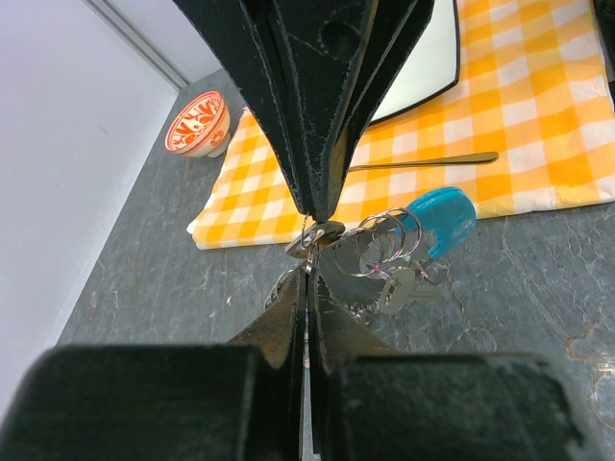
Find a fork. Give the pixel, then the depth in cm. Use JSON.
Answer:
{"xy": [423, 161], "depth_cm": 35.2}

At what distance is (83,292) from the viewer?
605mm

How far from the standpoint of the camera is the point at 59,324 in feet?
1.947

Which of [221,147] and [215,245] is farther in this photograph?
[221,147]

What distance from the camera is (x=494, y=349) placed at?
0.251 metres

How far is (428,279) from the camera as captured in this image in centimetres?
29.9

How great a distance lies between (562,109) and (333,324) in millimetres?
307

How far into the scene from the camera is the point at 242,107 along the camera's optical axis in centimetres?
62.1

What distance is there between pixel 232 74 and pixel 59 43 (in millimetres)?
770

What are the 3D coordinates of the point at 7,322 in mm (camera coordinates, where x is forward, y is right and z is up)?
(549, -450, -133)

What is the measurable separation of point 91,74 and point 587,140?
0.785 meters

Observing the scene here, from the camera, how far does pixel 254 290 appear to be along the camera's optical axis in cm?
40.0

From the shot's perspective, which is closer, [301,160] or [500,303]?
[301,160]

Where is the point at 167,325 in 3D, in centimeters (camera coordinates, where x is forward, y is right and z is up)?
(44.9, -17.4, -11.2)

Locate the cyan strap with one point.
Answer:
(441, 219)

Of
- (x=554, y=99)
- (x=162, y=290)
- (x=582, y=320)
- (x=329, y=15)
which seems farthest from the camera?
(x=162, y=290)

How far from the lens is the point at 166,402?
3.1 cm

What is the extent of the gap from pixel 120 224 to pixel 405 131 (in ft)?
1.691

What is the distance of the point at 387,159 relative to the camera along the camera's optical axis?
38.0cm
